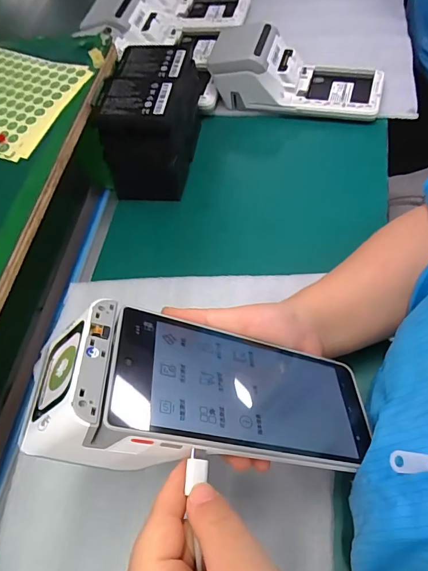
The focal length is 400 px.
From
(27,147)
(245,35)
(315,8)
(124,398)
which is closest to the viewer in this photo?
(124,398)

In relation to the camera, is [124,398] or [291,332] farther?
[291,332]

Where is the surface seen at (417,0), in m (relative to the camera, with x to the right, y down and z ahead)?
(0.321, -0.426, 0.685)

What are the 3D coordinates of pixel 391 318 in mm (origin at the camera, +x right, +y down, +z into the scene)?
(140, 30, 304)

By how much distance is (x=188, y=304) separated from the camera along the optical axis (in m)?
0.40

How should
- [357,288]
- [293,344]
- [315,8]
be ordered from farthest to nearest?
[315,8], [357,288], [293,344]

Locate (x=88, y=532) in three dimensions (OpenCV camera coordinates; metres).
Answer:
(-0.097, 0.197, 0.287)

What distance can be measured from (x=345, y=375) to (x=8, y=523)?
28.3 cm

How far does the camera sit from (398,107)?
50.3cm

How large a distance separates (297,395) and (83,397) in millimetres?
143

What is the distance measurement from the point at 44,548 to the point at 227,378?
0.21m

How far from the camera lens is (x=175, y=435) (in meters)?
0.19

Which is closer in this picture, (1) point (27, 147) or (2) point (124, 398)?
(2) point (124, 398)

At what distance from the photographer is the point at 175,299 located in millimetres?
398

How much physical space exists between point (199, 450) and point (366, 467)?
98 mm

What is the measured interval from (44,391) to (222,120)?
0.43 m

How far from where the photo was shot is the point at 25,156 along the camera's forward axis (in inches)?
14.56

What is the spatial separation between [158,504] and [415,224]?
0.970ft

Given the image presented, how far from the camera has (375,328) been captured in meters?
0.30

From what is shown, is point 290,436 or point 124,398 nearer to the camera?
point 124,398

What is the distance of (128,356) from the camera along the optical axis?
0.21m

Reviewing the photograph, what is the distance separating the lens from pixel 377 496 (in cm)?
19.5

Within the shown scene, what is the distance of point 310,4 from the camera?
66.4 cm
